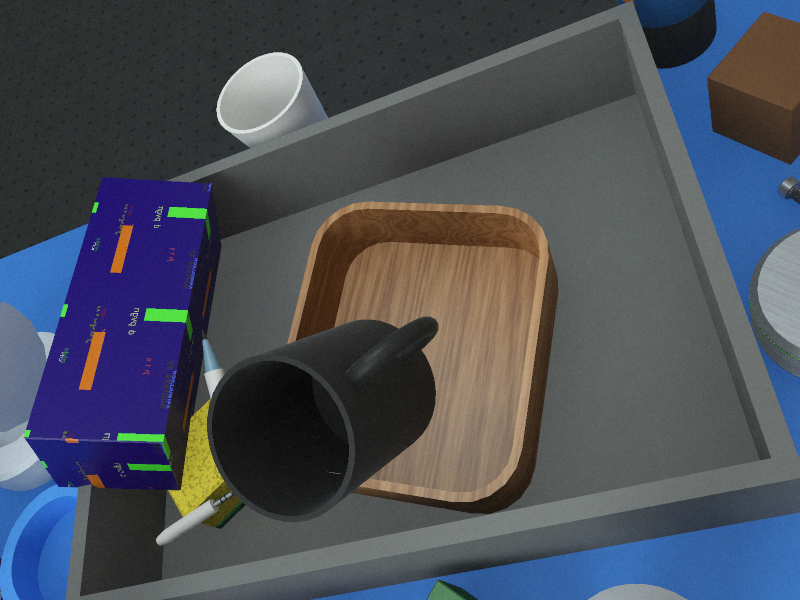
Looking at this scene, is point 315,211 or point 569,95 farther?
point 315,211

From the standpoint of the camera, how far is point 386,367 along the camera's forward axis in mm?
393

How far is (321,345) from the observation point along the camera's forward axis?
37.8cm

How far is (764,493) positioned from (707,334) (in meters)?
0.12

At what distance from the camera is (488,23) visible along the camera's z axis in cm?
150.8

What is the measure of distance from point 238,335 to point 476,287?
0.20 meters

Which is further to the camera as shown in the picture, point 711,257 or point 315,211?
point 315,211

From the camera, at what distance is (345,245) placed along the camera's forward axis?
1.648ft

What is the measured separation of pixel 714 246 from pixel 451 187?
8.62 inches

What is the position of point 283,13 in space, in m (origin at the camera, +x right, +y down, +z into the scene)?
(-0.270, -0.663, 1.786)

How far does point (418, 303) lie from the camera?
493 mm

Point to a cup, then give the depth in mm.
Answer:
(267, 99), 610 mm

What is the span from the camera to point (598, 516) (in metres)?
0.35

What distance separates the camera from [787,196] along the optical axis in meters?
0.46

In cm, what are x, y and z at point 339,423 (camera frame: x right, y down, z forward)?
(-3.6, 7.3, 45.9)

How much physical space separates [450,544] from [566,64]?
0.31 meters

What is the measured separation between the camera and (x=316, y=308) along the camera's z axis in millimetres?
478

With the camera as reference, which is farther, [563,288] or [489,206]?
[563,288]

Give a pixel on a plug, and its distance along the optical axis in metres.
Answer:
(191, 520), 0.474 metres
